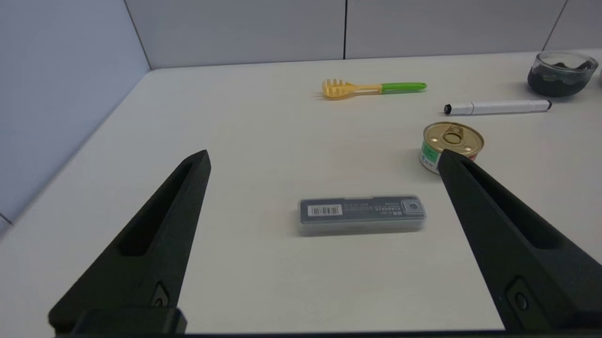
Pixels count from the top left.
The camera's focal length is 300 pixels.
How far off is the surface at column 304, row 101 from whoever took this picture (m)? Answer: That's 0.491 m.
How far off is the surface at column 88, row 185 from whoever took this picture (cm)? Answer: Approximately 37.2 cm.
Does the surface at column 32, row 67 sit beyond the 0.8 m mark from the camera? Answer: No.
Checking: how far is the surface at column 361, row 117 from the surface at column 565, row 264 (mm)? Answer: It's about 394 mm.
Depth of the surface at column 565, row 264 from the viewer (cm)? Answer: Depth: 6.9 cm.
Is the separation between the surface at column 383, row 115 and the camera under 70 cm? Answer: Yes.
